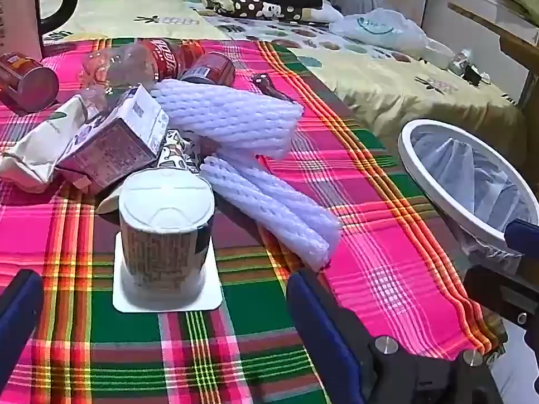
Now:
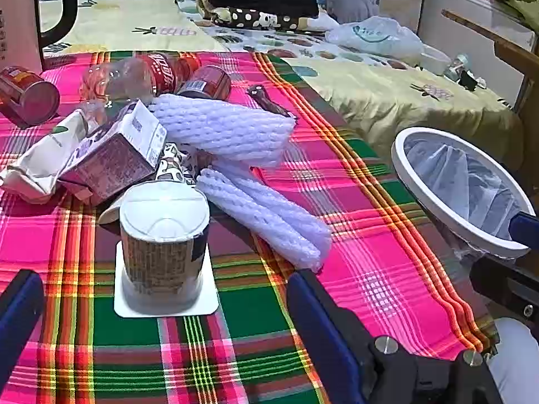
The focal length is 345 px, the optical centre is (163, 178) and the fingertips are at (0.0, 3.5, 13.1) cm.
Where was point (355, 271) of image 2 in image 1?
[364, 266]
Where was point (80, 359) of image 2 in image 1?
[76, 356]
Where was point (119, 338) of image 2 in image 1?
[118, 334]
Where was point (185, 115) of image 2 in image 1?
[188, 101]
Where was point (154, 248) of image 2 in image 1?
[155, 239]
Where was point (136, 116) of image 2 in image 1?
[138, 101]
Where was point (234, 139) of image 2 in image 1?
[240, 126]
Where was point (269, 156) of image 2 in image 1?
[276, 144]
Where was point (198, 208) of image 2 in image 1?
[203, 198]
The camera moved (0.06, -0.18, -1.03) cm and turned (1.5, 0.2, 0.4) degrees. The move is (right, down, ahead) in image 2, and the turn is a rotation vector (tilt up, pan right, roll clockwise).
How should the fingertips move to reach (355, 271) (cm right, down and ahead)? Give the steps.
In image 1: (364, 266)
Lens distortion: too large to triangulate
Depth ≈ 20.9 cm
Right of the camera ≈ 13.5 cm
Down from the camera ≈ 6.5 cm
Offset = (right, down, depth) - fingertips = (13.5, 6.5, 20.9) - (0.0, 3.5, 13.1) = (13.5, 3.0, 7.8) cm
If I closed now, would that point be between the fingertips? no
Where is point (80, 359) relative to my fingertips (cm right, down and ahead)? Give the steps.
In image 1: (76, 356)
Lens distortion: too large to triangulate
Depth ≈ 16.0 cm
Right of the camera ≈ -4.4 cm
Down from the camera ≈ 9.5 cm
Offset = (right, down, depth) - fingertips = (-4.4, 9.5, 16.0) - (0.0, 3.5, 13.1) = (-4.4, 6.0, 2.9) cm
If I closed now, would that point be between the fingertips? no
